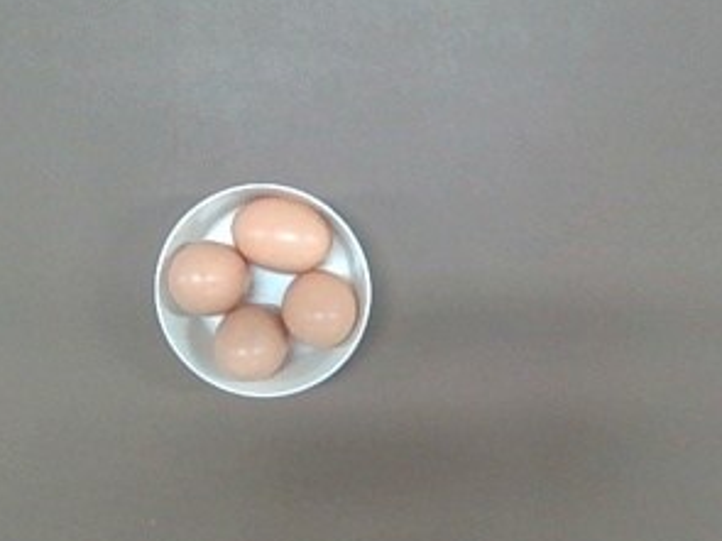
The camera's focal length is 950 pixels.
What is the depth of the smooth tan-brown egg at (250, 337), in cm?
52.5
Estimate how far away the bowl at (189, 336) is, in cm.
53.9
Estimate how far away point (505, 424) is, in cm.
58.2
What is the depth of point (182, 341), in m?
0.537
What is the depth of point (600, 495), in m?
0.588
